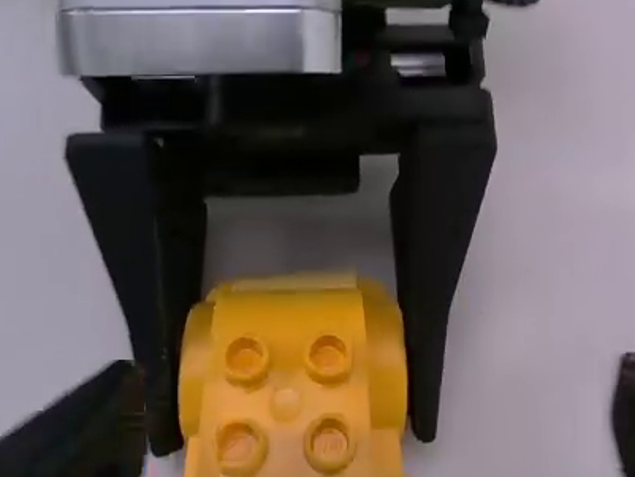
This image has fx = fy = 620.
* **forward gap from fingertips along the tool axis to the yellow block at [293, 379] (m):** 0.023
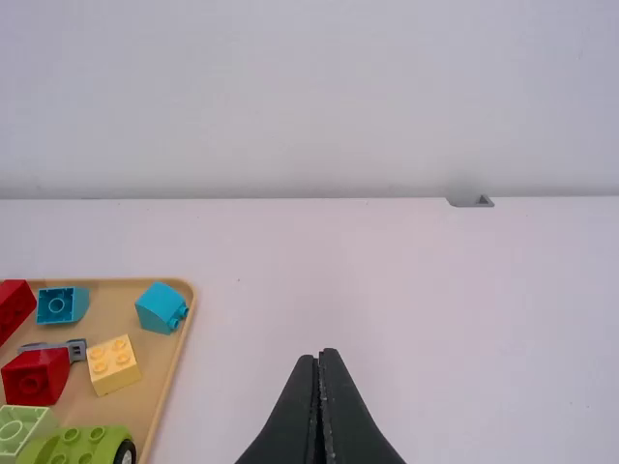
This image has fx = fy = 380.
* **forward gap from fingertips along the tool axis to the studded pale yellow block at [112, 362] (m):** 0.148
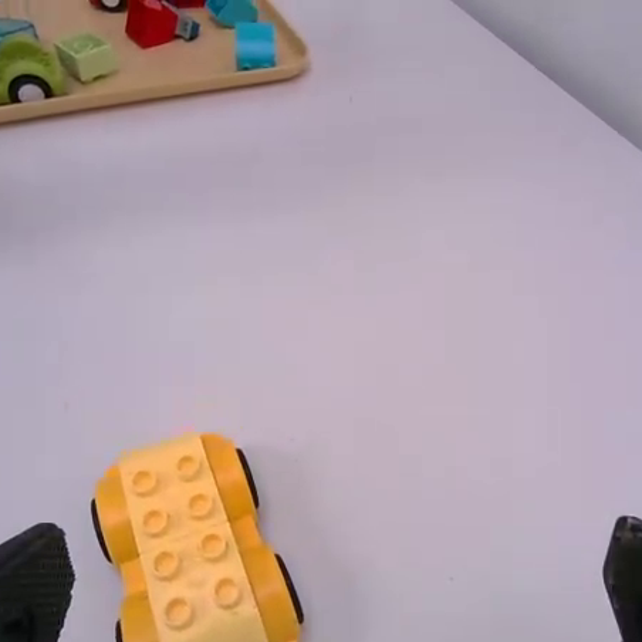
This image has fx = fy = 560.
* **forward gap from fingertips along the tool axis to the pale yellow block at [209, 625] (m):** 0.050
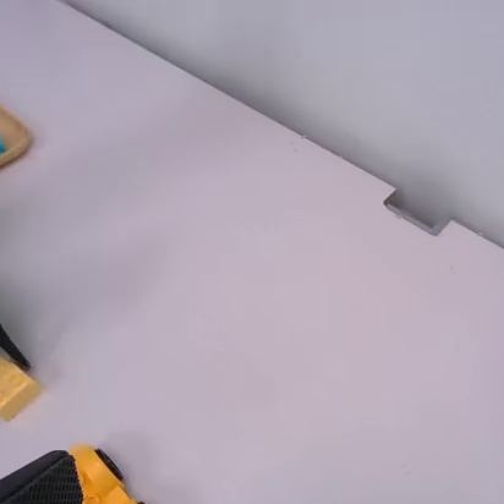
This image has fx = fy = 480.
* **forward gap from fingertips along the tool axis to the block at [3, 385] (m):** 0.210
